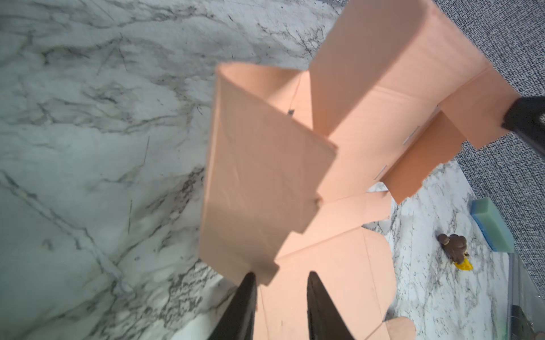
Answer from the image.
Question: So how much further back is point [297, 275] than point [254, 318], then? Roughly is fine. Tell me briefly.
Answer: Looks like 8 cm.

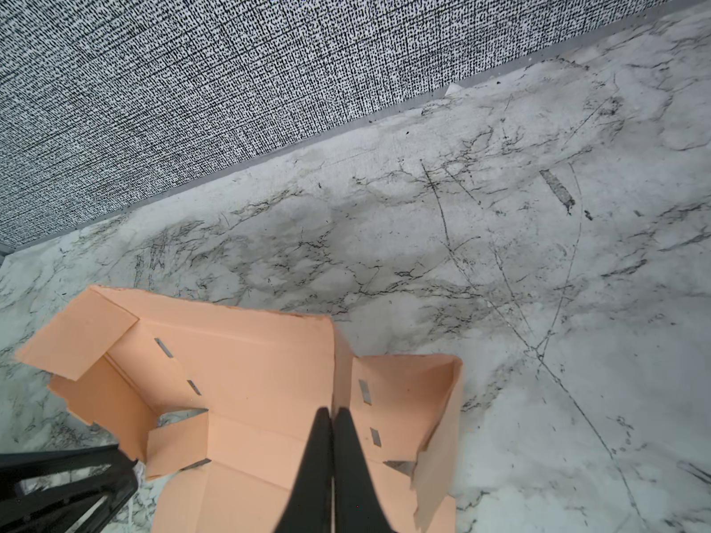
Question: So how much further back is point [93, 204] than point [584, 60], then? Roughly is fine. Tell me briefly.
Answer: Looks like 15 cm.

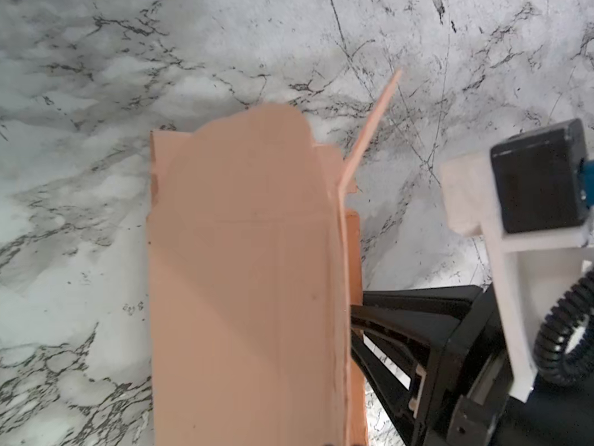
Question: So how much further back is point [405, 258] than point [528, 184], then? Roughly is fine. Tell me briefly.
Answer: Looks like 16 cm.

